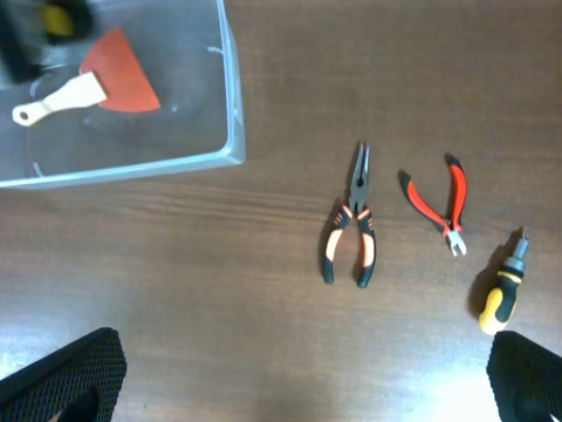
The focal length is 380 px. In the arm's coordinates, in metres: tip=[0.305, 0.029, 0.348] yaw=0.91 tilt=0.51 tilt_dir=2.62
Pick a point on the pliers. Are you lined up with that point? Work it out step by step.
Pliers: at (354, 206)
Spot straight below the gripper: (329, 263)
Gap right in the image ≈ 0.028 m
Gap up in the image ≈ 0.066 m
Image right, in the arm's axes = (cos(yaw), sin(yaw)) = (cos(0.91), sin(0.91)) = (0.614, 0.790)
Image up, in the arm's axes = (-sin(yaw), cos(yaw)) = (-0.790, 0.614)
Move = gap right × image right + gap up × image up = 0.028 × (0.614, 0.790) + 0.066 × (-0.790, 0.614) = (-0.035, 0.063) m
New position = tip + move = (0.305, 0.029) + (-0.035, 0.063) = (0.270, 0.092) m
Length of the move = √((-0.035)² + 0.063²) = 0.072 m
Lined up (within 0.02 m)? 0.072 ≥ 0.02, so no
